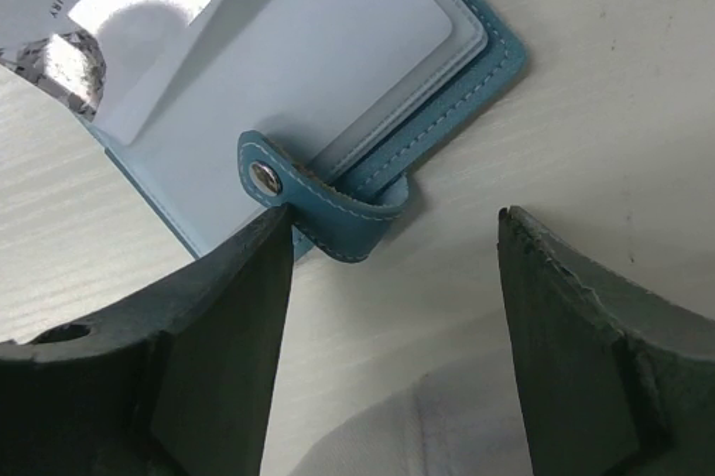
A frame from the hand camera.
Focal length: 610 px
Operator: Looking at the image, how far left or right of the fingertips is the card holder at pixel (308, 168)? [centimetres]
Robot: Looks like 2.1 cm to the left.
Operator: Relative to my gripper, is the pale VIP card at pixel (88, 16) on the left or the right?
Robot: Should be left.
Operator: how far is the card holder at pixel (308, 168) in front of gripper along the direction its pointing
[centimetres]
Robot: Still 0.9 cm.
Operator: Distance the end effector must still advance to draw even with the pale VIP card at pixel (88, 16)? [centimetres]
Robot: Roughly 4.0 cm ahead of the tips.
